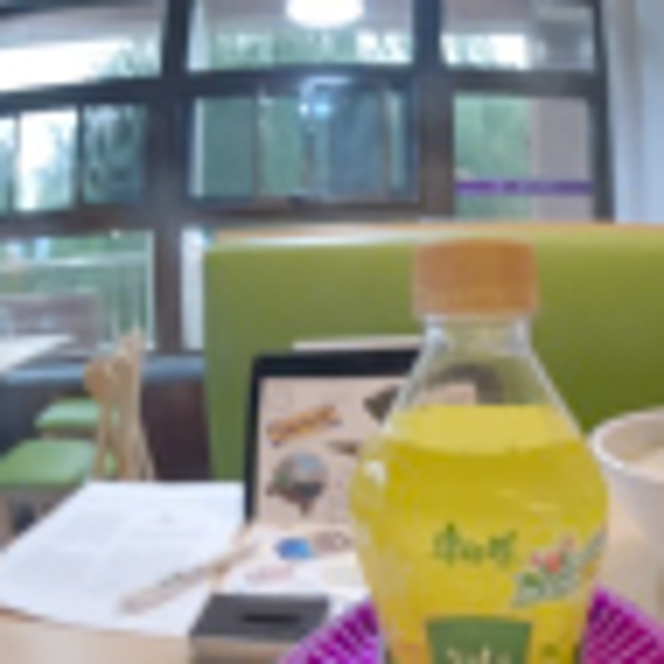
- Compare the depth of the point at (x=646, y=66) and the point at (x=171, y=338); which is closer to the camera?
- Pretty sure it's the point at (x=646, y=66).
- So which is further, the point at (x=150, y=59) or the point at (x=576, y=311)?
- The point at (x=150, y=59) is more distant.
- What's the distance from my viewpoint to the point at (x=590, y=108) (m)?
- Estimated at 2.91 m.
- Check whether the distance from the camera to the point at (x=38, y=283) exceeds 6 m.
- no
